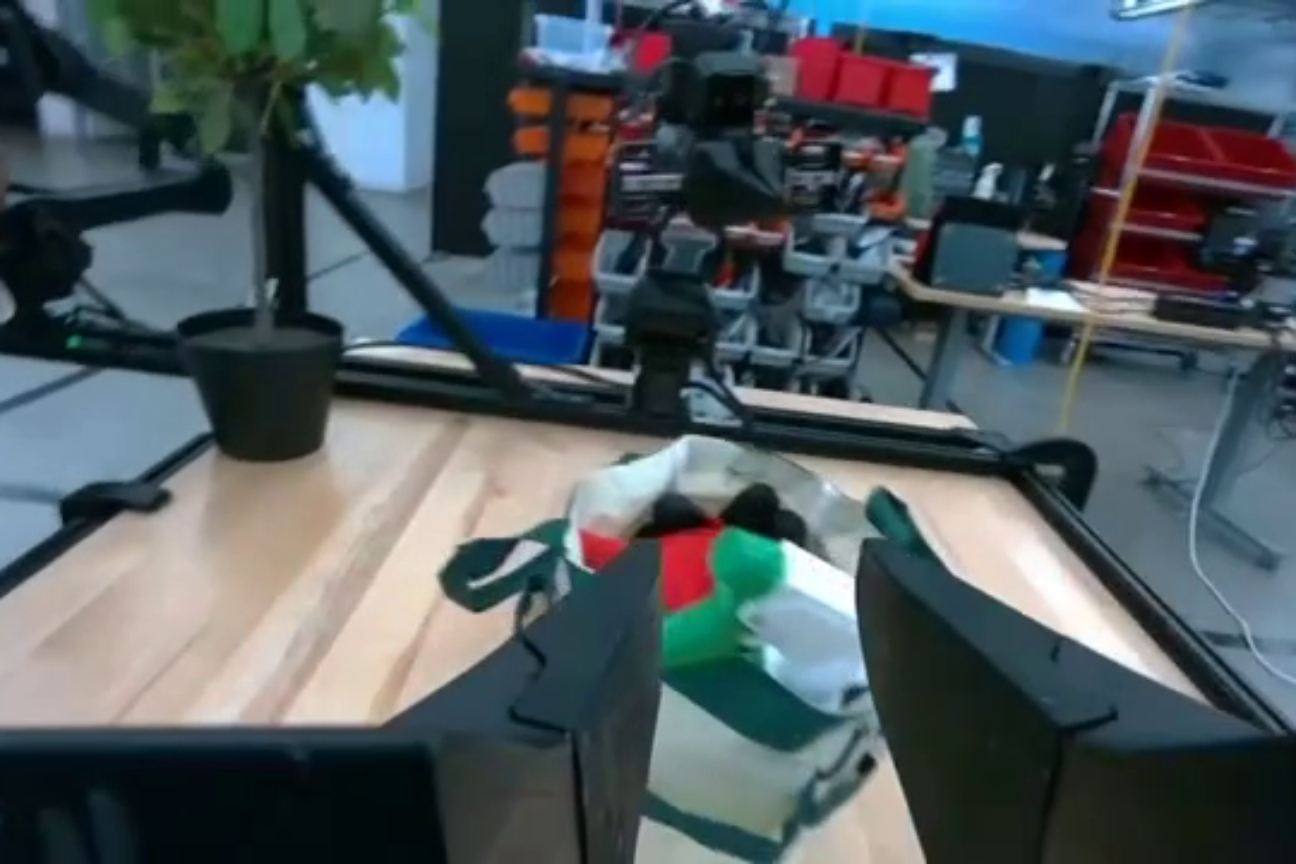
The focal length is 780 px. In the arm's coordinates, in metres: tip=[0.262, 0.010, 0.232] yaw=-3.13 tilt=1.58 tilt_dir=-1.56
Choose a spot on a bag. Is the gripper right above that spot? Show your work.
Bag: pixel (764, 757)
Going straight down, the gripper lands: below the image
Gap right in the image: about 0.031 m
Gap up in the image: about 0.098 m
Image right, in the arm's axes = (cos(yaw), sin(yaw)) = (cos(-3.13), sin(-3.13)) = (-1.000, -0.012)
Image up, in the arm's axes = (-sin(yaw), cos(yaw)) = (0.012, -1.000)
Move = gap right * image right + gap up * image up = 0.031 * (-1.000, -0.012) + 0.098 * (0.012, -1.000) = (-0.030, -0.098) m
Goal = tip + move = (0.262, 0.010) + (-0.030, -0.098) = (0.232, -0.088) m
Length of the move = sqrt((-0.030)^2 + (-0.098)^2) = 0.102 m
Lined up (within 0.02 m)? 0.102 >= 0.02, so no
